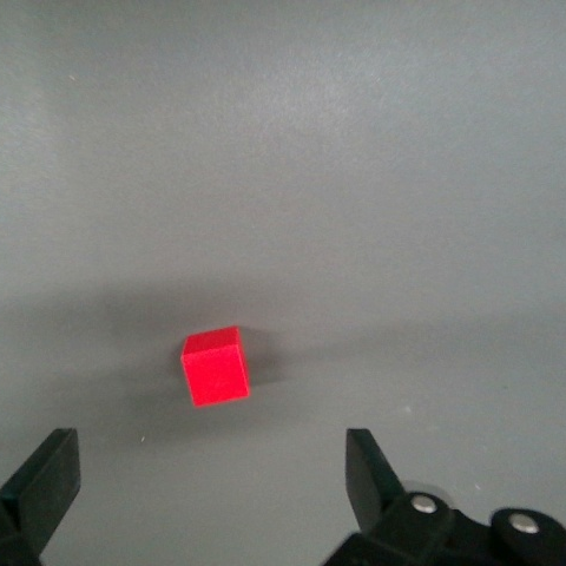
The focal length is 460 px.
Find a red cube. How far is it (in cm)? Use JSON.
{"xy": [212, 359], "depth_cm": 27.0}
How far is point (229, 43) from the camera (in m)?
0.26
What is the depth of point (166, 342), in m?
0.31
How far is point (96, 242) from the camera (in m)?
0.29
